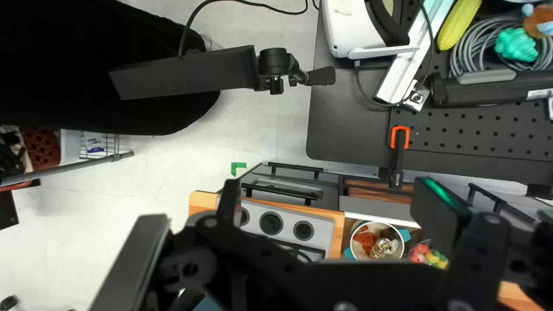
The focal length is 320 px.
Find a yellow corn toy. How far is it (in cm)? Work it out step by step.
Position in the image: (459, 24)
Edges: (447, 17), (466, 28)
Size in pixels = √((466 − 447)² + (28 − 17)²) = 22 px
Real size ≈ 3.4 cm
Distance from the camera = focal length × real size ÷ size in pixels = 320 × 3.4 ÷ 22 = 49.5 cm
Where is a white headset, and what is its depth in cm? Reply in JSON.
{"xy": [359, 25], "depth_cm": 50.6}
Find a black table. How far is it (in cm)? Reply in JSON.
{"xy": [475, 138], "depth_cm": 53.4}
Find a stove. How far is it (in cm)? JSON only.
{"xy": [287, 235], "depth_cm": 78.7}
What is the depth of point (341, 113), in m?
0.596
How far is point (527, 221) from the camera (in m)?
0.811
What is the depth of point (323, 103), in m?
0.601
